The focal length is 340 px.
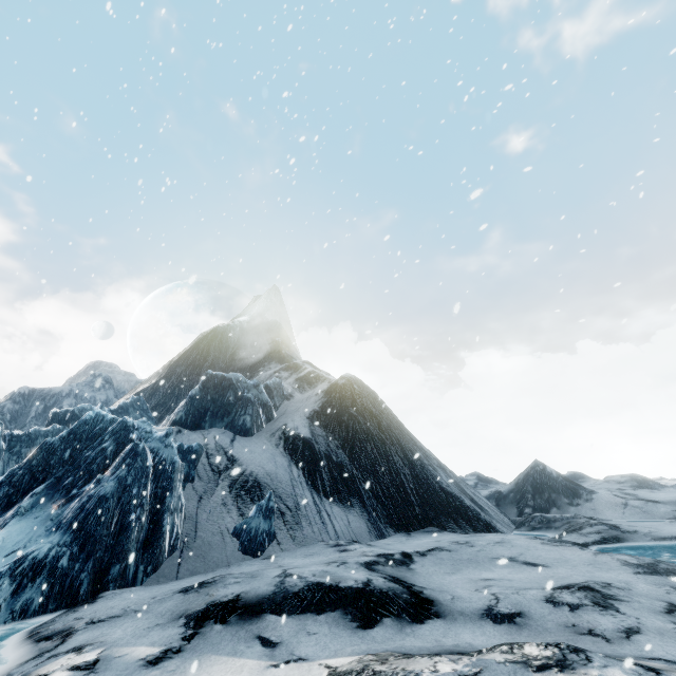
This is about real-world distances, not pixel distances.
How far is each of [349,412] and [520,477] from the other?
17.5 meters

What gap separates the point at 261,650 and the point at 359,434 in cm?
1547

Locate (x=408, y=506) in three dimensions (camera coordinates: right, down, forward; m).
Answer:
(3.60, 8.64, 17.34)

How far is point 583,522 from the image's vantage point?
16328 mm

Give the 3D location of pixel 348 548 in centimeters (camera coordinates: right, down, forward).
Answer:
(34, 717, 1150)

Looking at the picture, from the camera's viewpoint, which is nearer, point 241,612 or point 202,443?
point 241,612

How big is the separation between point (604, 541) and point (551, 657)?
13584 millimetres

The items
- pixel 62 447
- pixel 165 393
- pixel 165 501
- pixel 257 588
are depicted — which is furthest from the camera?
pixel 165 393

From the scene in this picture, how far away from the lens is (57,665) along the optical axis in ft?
16.7

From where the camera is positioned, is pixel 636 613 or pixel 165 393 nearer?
pixel 636 613

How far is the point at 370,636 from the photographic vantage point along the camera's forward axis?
5.49 m

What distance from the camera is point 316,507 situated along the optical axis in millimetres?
14891

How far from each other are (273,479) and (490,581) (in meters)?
10.2

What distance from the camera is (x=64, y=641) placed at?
613 centimetres

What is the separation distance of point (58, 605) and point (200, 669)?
6.26 meters

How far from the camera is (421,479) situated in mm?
19266

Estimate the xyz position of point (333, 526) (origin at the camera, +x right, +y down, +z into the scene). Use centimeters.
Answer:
(-20, 787, 1411)

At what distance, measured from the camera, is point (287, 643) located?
533 cm

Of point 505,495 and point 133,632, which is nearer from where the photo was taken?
point 133,632

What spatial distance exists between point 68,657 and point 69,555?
5145 mm

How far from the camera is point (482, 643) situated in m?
5.27

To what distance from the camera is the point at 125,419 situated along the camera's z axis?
49.0 feet

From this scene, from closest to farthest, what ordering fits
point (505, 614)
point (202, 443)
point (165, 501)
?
point (505, 614)
point (165, 501)
point (202, 443)
